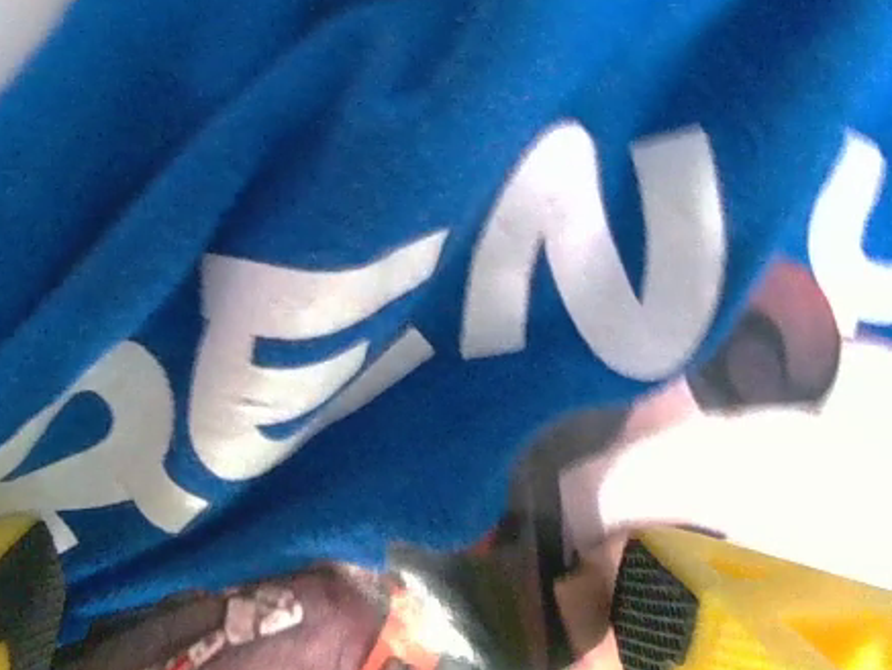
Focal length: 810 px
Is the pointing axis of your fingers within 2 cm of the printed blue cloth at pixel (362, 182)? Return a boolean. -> False
